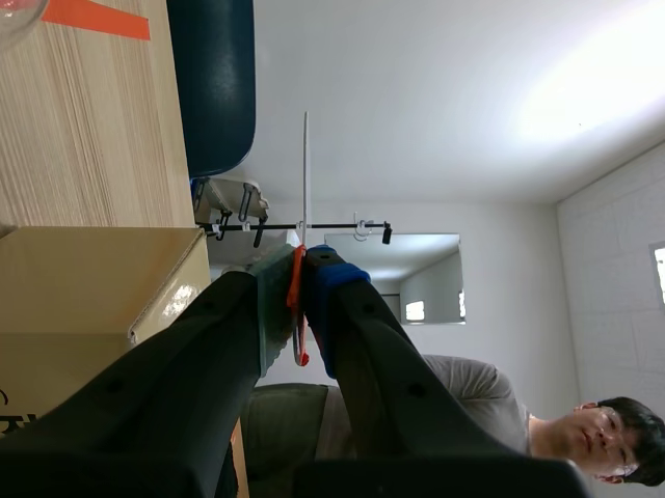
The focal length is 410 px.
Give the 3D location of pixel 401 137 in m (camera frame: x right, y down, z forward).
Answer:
(0.277, -0.484, 1.801)

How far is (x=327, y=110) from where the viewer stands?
1601 mm

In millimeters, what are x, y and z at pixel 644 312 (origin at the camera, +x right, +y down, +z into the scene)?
(1463, 317, 1920)

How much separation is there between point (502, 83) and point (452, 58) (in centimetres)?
24.4

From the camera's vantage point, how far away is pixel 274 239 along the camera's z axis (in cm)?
240.6

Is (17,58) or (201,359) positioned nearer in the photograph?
(201,359)

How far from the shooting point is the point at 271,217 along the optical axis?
2.536 m

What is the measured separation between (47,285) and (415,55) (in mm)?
1355

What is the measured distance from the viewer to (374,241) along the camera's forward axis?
104.94 inches

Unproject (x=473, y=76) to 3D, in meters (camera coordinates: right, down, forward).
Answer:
(0.465, -0.591, 1.398)

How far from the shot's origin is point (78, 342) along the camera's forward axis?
14.4 cm

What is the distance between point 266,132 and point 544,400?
2.169m

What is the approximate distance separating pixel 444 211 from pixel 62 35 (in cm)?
248.2

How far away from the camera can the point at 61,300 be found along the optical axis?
160mm

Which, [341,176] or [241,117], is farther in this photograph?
[341,176]

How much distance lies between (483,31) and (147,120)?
114.4 centimetres

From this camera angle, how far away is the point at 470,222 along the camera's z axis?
2.583 m

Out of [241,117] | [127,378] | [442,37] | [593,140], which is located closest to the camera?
[127,378]

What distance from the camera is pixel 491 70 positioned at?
1.368 m

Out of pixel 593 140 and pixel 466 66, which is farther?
pixel 593 140

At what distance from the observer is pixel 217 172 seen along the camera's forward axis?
0.576m

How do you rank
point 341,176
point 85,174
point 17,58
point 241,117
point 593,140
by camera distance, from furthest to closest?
point 341,176 → point 593,140 → point 241,117 → point 85,174 → point 17,58

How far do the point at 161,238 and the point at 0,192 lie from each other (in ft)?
0.300
